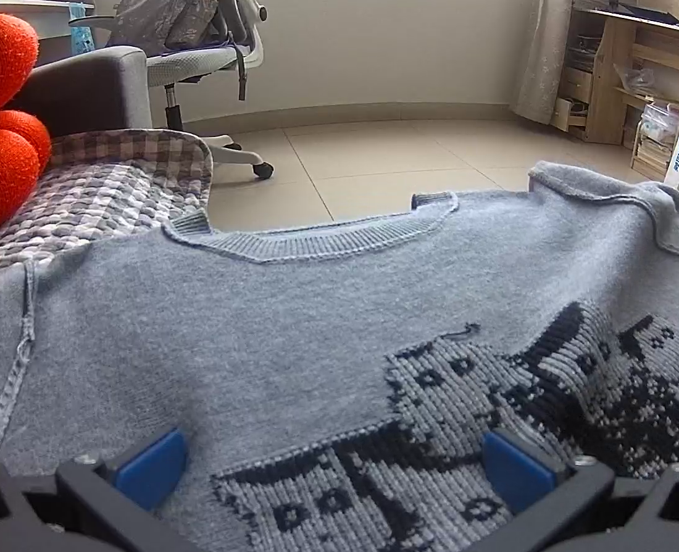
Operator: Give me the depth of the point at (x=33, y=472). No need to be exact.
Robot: 12 centimeters
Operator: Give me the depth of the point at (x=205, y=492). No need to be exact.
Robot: 12 centimeters
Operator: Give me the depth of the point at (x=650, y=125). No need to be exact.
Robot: 158 centimeters
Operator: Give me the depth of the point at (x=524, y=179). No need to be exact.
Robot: 150 centimeters
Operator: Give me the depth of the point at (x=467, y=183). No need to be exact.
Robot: 145 centimeters
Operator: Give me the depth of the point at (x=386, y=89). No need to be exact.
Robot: 208 centimeters
